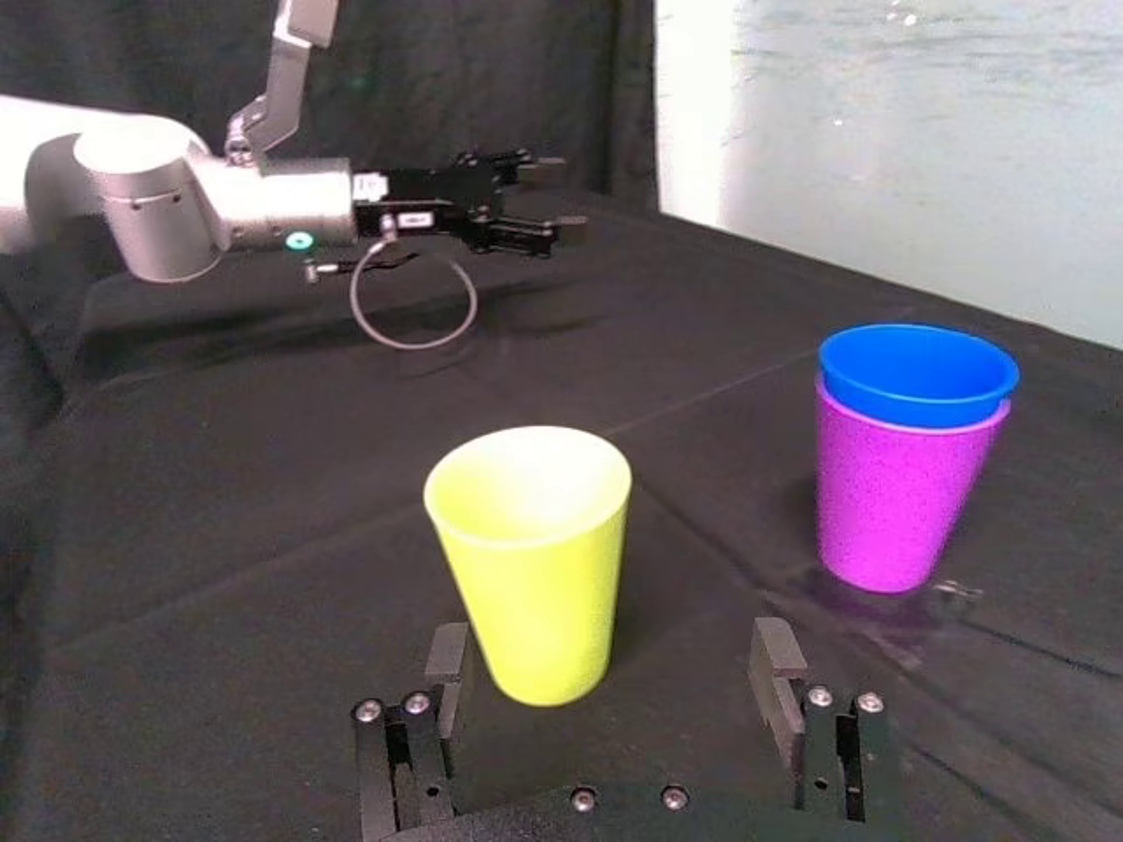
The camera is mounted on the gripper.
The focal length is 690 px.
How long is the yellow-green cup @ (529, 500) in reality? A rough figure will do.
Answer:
0.09 m.
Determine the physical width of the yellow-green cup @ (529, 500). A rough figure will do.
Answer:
0.05 m.
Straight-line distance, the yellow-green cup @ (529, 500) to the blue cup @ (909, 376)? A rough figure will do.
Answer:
0.16 m.
